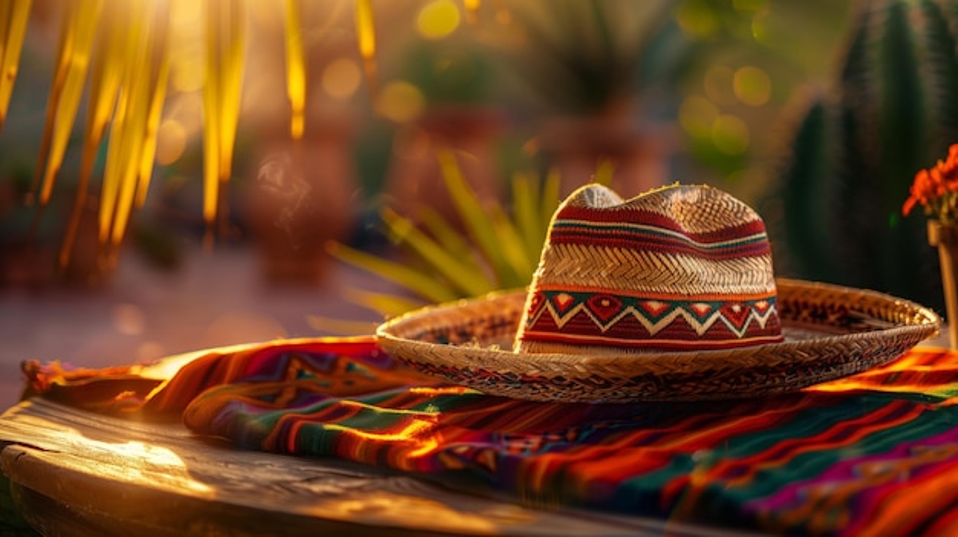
range the straw sombrero brim @ <661, 375> to the hat crown @ <651, 274> - 0.3 ft
distance camera to the hat crown - 4.2 ft
the straw sombrero brim longest dimension - 1.3 ft
the sombrero size along longest axis - 1.3 ft
the hat crown tip-to-tip length - 0.6 ft
